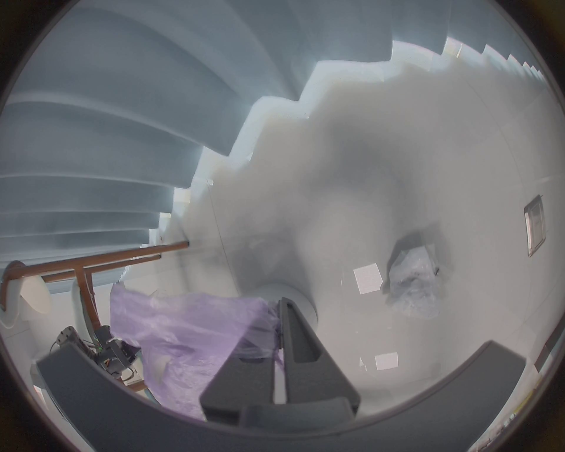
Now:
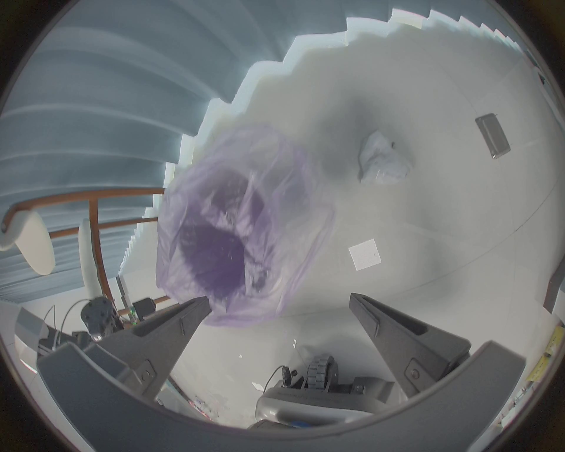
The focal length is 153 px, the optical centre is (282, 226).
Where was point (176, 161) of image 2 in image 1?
[169, 211]
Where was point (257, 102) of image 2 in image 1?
[262, 159]
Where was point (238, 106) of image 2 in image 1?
[239, 158]
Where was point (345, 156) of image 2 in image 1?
[371, 261]
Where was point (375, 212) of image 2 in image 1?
[393, 329]
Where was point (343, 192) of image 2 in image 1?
[362, 303]
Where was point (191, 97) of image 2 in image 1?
[178, 145]
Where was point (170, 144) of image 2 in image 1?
[162, 194]
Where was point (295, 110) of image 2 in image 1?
[312, 184]
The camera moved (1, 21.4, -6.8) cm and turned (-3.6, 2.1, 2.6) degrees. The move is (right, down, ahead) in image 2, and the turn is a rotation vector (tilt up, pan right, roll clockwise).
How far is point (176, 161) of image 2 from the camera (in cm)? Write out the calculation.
Match in image 1: (169, 211)
Lens distortion: too large to triangulate
Depth by eye ≈ 54.9 cm
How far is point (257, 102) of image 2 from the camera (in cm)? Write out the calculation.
Match in image 1: (262, 159)
Lens distortion: too large to triangulate
Depth by eye ≈ 40.1 cm
